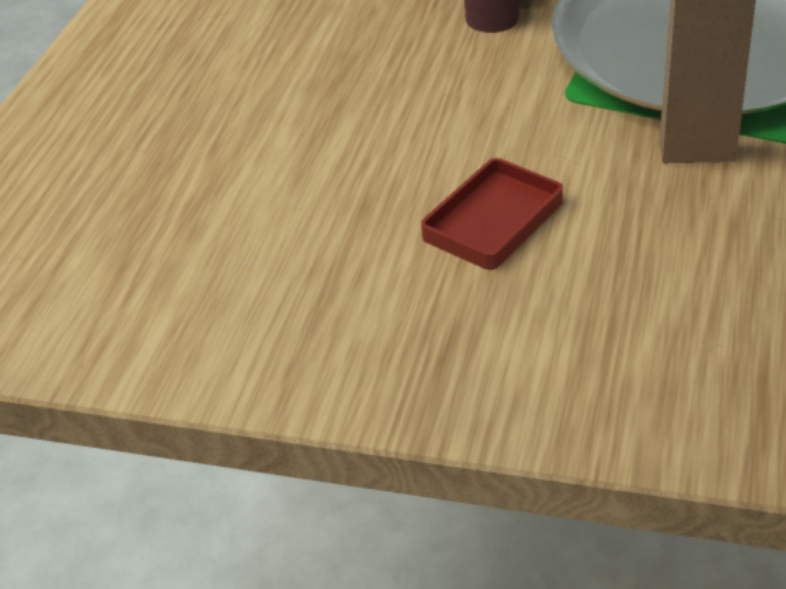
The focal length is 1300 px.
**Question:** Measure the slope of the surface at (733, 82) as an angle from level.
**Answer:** approximately 90°

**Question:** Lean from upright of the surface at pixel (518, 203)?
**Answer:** approximately 90°

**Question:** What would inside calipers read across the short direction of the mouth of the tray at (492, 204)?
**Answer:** approximately 4 centimeters

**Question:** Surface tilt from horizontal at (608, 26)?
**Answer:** approximately 0°

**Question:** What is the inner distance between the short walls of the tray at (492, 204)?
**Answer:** approximately 6 centimeters

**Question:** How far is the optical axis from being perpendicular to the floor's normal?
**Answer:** approximately 43°

